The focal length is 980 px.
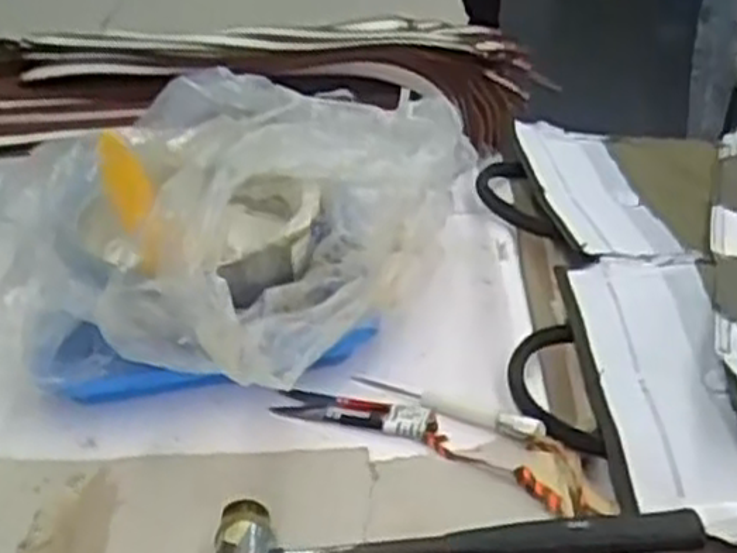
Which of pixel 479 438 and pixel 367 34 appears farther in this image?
pixel 367 34

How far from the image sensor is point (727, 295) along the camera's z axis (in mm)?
636

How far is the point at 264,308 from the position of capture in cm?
61.3

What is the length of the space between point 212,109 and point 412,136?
0.160m

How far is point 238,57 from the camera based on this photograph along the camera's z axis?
109.5 cm

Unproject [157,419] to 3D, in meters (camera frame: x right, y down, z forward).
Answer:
(-0.130, 0.088, 0.609)

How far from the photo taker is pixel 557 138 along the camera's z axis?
892mm

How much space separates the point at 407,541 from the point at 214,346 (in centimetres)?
13.8

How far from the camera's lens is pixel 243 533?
48.8 cm

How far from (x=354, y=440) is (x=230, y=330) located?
0.429 feet

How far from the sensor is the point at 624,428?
0.562 meters

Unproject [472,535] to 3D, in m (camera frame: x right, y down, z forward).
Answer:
(0.052, 0.130, 0.494)

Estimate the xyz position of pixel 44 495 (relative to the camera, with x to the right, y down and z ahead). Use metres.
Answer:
(-0.184, 0.124, 0.561)

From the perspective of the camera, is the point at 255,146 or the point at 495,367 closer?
the point at 255,146

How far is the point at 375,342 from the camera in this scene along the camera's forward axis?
650mm

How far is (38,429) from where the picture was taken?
0.599 metres

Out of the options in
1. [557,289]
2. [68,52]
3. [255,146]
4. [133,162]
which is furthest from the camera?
[68,52]

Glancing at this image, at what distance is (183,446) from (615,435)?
257 millimetres

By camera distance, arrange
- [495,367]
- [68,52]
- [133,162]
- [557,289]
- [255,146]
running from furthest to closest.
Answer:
[68,52] → [557,289] → [495,367] → [133,162] → [255,146]

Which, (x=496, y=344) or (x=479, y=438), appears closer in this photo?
(x=479, y=438)

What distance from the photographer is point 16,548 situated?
53.2cm

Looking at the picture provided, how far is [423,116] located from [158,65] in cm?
52.3

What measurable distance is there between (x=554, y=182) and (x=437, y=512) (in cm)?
38.7
